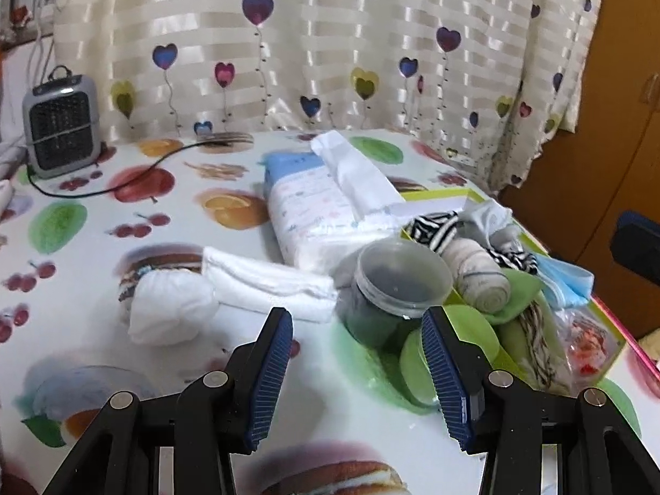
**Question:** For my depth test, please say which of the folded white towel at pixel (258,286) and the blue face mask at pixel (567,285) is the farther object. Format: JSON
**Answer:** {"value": "blue face mask"}

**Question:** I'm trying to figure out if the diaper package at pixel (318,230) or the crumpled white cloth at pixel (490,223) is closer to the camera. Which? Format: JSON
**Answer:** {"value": "diaper package"}

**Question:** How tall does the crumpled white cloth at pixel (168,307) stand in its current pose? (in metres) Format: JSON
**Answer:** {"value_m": 0.051}

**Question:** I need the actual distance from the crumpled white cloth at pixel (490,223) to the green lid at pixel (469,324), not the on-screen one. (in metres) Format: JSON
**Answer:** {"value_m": 0.148}

